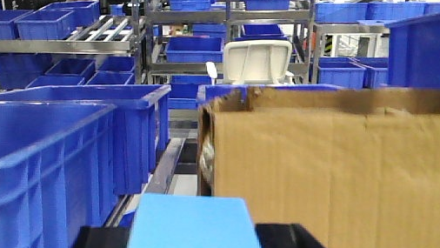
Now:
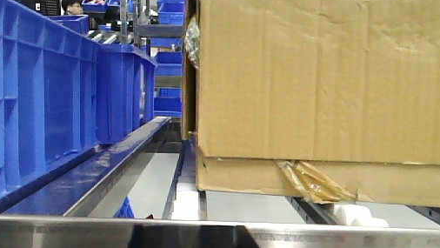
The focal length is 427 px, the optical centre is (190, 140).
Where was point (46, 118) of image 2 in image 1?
[68, 220]
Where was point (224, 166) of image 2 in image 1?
out of view
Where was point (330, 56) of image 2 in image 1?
[343, 185]
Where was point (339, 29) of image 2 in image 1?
[353, 159]
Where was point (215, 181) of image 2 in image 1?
out of view
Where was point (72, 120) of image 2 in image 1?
[91, 197]
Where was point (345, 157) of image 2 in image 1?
out of view
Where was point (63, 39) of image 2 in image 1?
[82, 135]
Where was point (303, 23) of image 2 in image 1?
[317, 152]
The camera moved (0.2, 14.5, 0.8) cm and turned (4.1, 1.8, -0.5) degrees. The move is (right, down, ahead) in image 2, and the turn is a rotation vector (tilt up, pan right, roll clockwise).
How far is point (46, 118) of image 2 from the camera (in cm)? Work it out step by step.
In image 1: (68, 220)
Lens distortion: small
Without the rotation = (68, 220) rotated by (-4.1, -1.8, 0.5) degrees = (50, 252)
Parallax in y = 252 - 118 = 134 px
Pixels from centre = 252 - 140 = 112 px
Depth = (focal length * move down - pixels from centre * move ahead) / parallax = (427 * 14.5 - 112 * 0.8) / 134 = (6191.5 - 89.6) / 134 = 6101.9 / 134 = 45.5 cm
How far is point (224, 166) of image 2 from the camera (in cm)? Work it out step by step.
In image 1: out of view, so can't triangulate
Depth: about 41.4 cm
